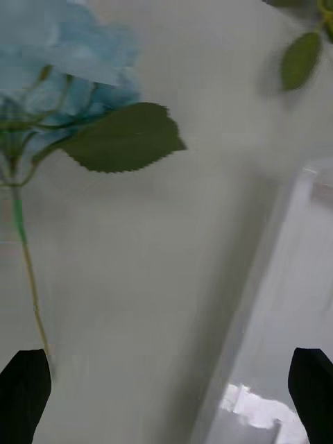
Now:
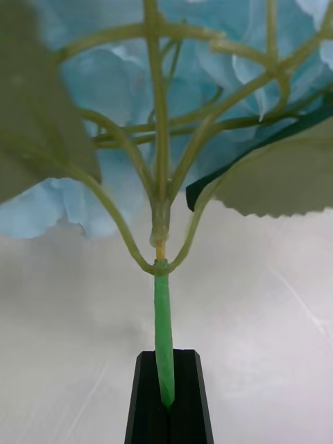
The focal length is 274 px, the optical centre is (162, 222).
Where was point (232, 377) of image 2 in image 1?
[140, 249]
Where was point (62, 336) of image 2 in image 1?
[47, 239]
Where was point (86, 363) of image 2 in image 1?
[62, 251]
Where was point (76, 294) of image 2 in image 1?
[50, 215]
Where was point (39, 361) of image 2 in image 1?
[37, 253]
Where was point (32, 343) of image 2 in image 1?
[32, 245]
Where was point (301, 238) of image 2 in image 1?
[169, 169]
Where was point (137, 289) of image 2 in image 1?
[82, 209]
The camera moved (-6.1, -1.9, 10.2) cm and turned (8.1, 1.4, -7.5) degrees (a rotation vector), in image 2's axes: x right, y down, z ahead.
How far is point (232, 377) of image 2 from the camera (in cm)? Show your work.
Match in image 1: (140, 249)
Lens distortion: small
Without the rotation = (140, 249) rotated by (-8.1, -1.4, 7.5) degrees = (127, 285)
Disparity in x = 127 - 232 = -105 px
Pixels from centre = 127 - 162 = -35 px
Depth = (focal length × move right - pixels from centre × move ahead) / disparity = (274 × (-6.1) - (-35) × 10.2) / (-105) = (-1671.4 - (-357)) / (-105) = -1314.4 / (-105) = 12.5 cm
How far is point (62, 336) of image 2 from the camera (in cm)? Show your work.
Match in image 1: (47, 239)
Lens distortion: small
Without the rotation = (47, 239) rotated by (-8.1, -1.4, 7.5) degrees = (33, 263)
Disparity in y = 263 - 336 = -73 px
Pixels from centre = 263 - 222 = 41 px
Depth = (focal length × move down - pixels from centre × move ahead) / disparity = (274 × (-1.9) - 41 × 10.2) / (-73) = (-520.6 - 418.2) / (-73) = -938.8 / (-73) = 12.9 cm
